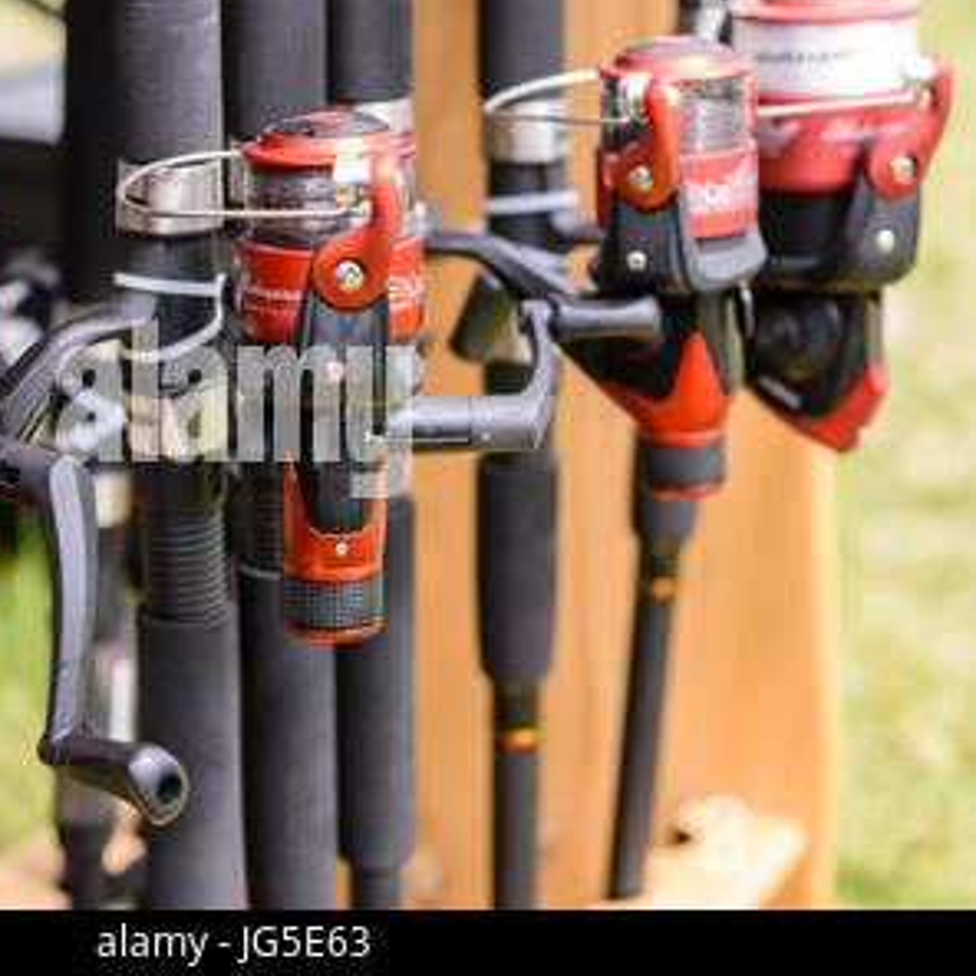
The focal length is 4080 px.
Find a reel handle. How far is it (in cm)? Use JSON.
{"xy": [70, 611], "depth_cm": 92.0}
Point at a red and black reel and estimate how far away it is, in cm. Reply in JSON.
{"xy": [331, 331], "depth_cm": 94.5}
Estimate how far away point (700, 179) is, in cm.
104.2
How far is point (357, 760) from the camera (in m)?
1.152
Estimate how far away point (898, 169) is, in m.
1.103
